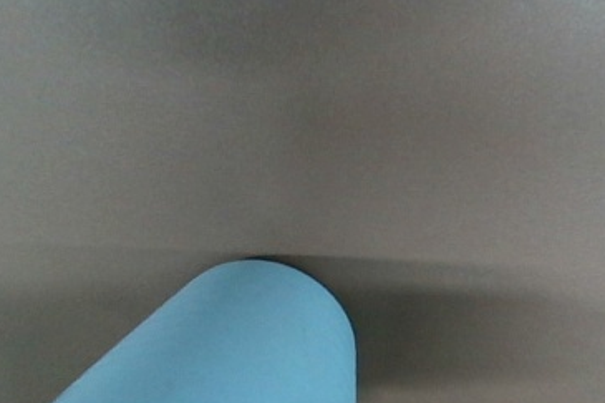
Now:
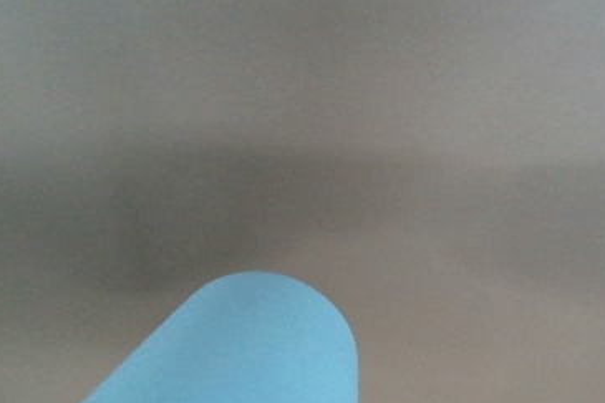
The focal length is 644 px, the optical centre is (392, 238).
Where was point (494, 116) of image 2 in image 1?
[33, 229]
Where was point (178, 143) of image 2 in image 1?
out of view
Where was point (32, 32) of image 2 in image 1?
out of view
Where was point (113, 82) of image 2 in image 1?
out of view
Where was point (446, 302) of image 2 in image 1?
out of view
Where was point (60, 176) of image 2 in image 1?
out of view
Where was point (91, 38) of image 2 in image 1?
out of view
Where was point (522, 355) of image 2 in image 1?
out of view
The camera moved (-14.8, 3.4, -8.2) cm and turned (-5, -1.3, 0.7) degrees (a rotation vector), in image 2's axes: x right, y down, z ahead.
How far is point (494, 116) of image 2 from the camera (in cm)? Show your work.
In image 1: (33, 229)
Lens distortion: small
With the camera's turn undone = (33, 229) rotated by (5, 1.3, -0.7) degrees = (50, 177)
Disparity in x = 50 - 494 = -444 px
Pixels from centre = 50 - 392 = -342 px
Depth = (focal length * move right - pixels from centre * move ahead) / disparity = (644 * (-14.8) - (-342) * (-8.2)) / (-444) = (-9531.2 - 2804.4) / (-444) = -12335.6 / (-444) = 27.8 cm
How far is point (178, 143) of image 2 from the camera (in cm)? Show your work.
In image 1: out of view, so can't triangulate
Depth: about 29.7 cm
